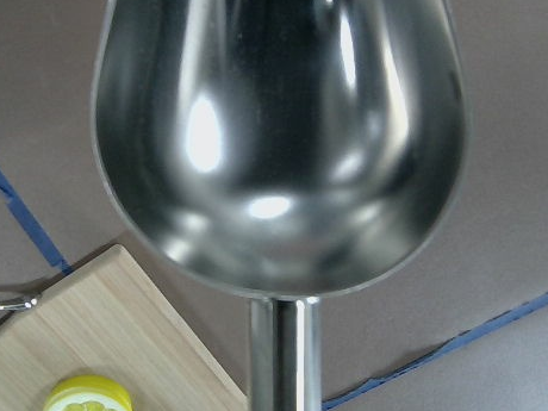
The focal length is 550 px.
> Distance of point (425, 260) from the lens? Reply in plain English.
The z-distance from the camera to point (425, 260) is 389 mm.
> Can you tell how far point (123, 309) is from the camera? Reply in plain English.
The distance from the camera to point (123, 309) is 349 mm.
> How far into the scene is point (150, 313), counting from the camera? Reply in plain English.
From the lens, point (150, 313) is about 353 mm away.
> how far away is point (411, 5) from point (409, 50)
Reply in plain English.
Straight-line distance, point (409, 50) to point (411, 5): 11 mm.
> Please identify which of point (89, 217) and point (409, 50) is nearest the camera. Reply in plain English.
From the camera's viewpoint, the closer of point (89, 217) and point (409, 50) is point (409, 50).
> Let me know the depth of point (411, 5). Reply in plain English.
In this image, the depth of point (411, 5) is roughly 127 mm.
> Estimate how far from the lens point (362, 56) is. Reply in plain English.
Point (362, 56) lies at roughly 119 mm from the camera.
